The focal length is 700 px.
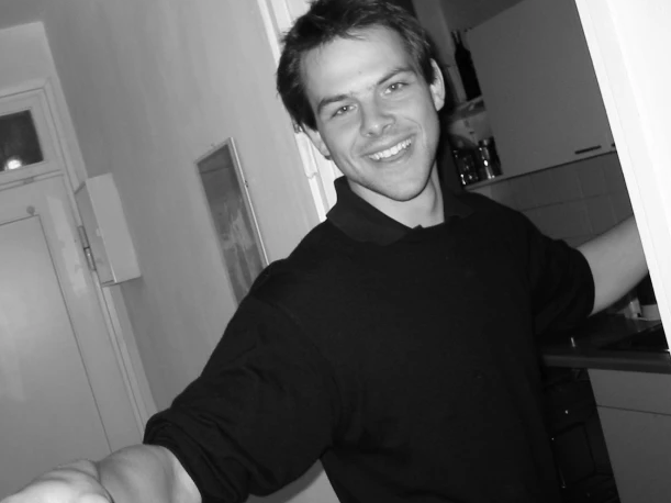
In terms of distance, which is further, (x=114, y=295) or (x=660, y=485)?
(x=114, y=295)

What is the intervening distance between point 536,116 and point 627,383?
1167 millimetres

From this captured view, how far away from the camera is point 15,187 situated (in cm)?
323

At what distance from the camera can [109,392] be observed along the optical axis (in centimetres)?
328

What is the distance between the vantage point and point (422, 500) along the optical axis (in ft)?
3.26

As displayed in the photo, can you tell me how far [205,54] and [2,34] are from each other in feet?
6.29

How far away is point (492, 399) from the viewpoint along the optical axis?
3.38 feet

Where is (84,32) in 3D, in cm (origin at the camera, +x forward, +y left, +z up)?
(270, 97, 85)

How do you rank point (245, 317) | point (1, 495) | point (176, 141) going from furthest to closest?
point (1, 495) > point (176, 141) > point (245, 317)

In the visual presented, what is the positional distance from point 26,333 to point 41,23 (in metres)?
1.42

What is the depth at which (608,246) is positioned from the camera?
133cm

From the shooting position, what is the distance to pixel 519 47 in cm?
281

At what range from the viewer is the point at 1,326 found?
10.4ft

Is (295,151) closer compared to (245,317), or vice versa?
(245,317)

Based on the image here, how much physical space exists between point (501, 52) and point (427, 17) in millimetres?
603

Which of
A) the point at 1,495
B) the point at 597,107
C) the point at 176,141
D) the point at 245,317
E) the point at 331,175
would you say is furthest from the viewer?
the point at 1,495

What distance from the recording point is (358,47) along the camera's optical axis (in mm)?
1093

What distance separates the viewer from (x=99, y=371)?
10.7 ft

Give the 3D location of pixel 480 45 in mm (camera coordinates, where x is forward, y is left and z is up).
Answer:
(3025, -625, 888)

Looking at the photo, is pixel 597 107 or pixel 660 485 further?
pixel 597 107

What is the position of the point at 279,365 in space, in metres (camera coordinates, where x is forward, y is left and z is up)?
(0.89, 0.07, -0.15)

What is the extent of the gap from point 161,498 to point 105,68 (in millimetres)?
2160

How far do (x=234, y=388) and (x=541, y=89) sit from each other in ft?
7.42
